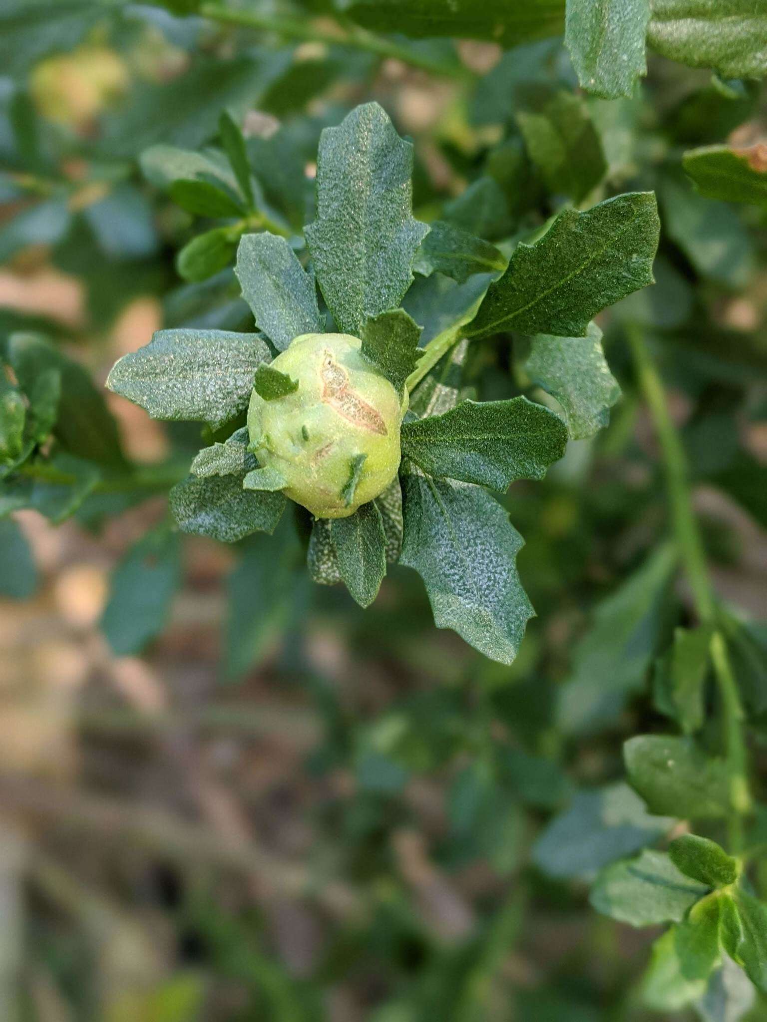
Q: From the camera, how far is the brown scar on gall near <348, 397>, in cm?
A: 12.9 centimetres, roughly.
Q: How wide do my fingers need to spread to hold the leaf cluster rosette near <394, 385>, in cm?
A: I'd say 5.1 centimetres.
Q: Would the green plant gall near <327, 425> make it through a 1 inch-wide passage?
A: yes
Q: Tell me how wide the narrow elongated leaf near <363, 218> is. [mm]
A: Best guess: 10 millimetres.
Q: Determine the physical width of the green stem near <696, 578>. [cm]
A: roughly 0.3 centimetres
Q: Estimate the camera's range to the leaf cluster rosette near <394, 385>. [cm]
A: It's roughly 13.4 centimetres from the lens.
